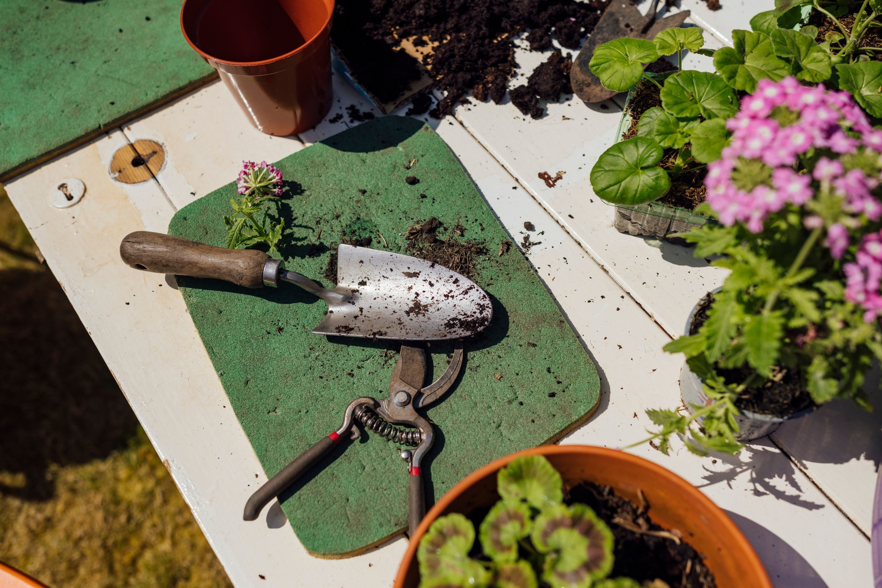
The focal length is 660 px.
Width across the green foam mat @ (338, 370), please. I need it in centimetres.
29.4
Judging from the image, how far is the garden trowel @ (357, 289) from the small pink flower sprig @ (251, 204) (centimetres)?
12.5
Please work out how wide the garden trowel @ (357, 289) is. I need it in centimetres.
7.5
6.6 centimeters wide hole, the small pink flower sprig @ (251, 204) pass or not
Yes.
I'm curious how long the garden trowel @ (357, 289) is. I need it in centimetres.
31.0
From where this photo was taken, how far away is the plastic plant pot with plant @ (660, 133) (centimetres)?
47.8
